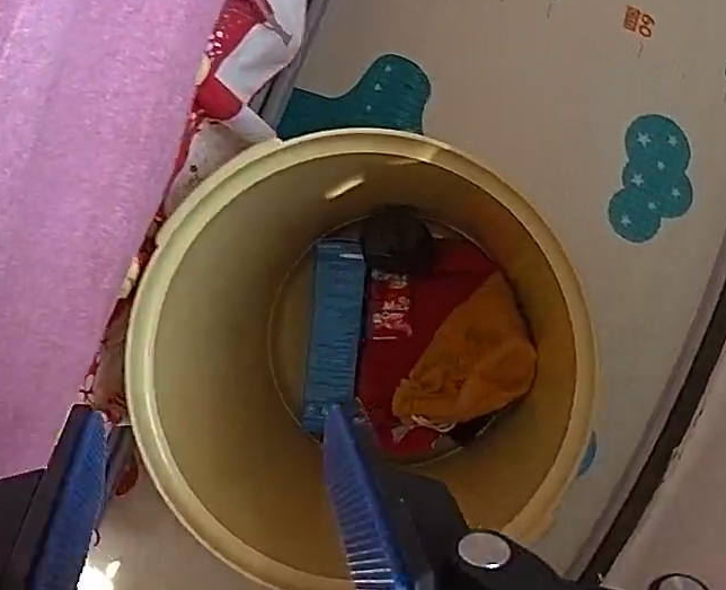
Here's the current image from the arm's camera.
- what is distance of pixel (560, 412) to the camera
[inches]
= 16.4
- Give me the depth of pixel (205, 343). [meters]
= 0.501
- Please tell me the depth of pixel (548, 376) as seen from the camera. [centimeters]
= 48.7
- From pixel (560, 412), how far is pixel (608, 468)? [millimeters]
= 265
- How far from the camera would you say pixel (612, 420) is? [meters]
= 0.632
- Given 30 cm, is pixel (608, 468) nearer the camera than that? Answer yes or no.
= no
